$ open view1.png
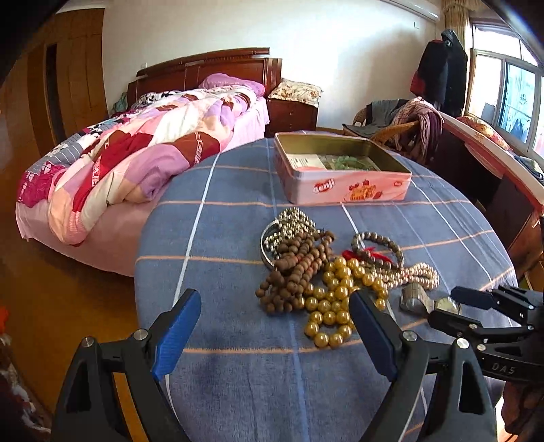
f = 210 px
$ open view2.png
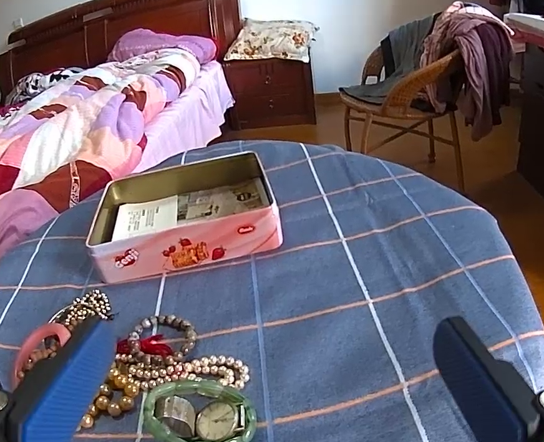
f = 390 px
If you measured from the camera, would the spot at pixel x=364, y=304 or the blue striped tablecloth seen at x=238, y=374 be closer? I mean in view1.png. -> spot at pixel x=364, y=304
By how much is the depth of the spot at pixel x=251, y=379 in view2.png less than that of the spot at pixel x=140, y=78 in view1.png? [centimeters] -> 144.8
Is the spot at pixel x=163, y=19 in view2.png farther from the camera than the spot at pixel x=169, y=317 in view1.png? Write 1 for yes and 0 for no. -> 1
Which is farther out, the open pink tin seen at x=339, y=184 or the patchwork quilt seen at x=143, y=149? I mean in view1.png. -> patchwork quilt
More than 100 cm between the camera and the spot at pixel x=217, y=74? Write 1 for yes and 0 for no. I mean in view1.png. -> 1
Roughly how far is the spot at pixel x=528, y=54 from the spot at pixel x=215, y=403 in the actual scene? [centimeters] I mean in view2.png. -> 171.9
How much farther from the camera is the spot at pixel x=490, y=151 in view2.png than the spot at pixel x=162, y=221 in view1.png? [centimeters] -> 153.5
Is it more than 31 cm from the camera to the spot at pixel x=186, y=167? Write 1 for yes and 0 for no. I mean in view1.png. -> 1
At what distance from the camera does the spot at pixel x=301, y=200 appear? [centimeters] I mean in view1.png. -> 25.9
